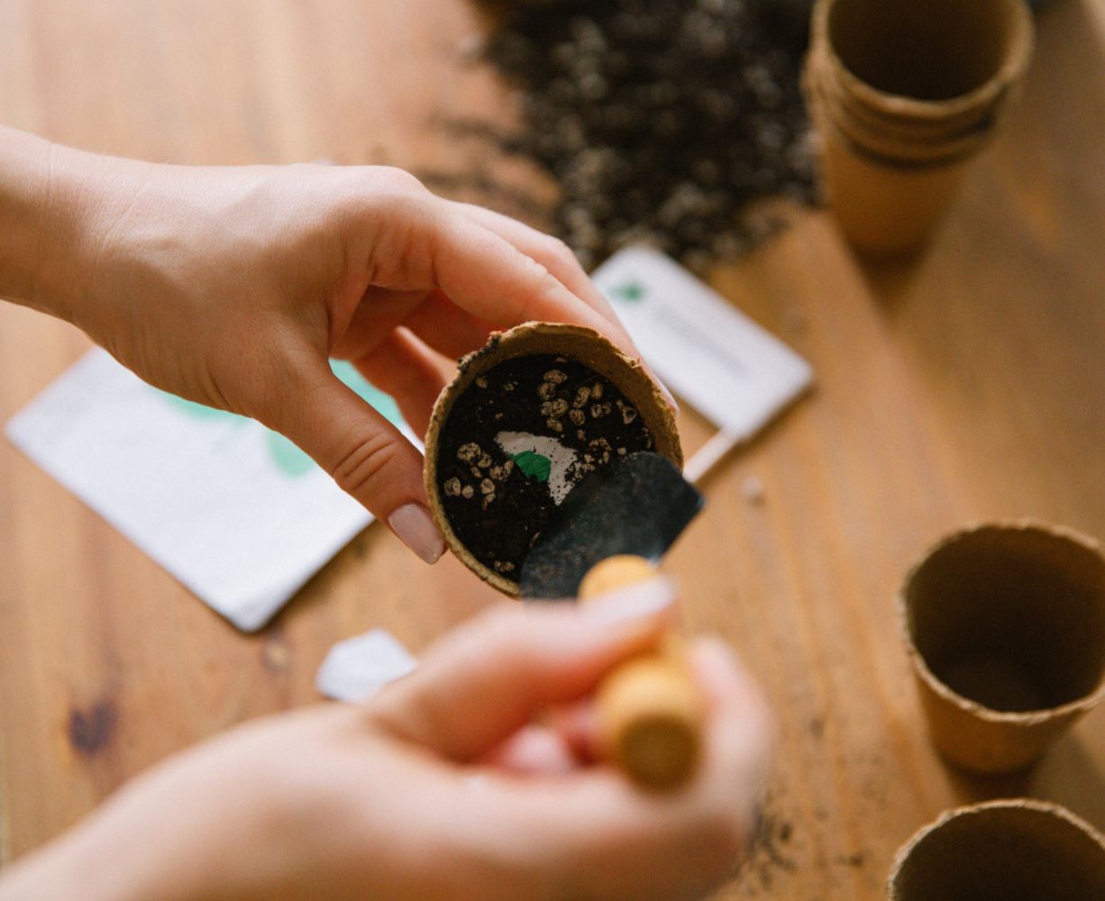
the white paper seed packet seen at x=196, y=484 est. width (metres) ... 0.086
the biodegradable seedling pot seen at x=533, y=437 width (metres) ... 0.061
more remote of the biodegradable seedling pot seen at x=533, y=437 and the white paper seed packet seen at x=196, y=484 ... white paper seed packet
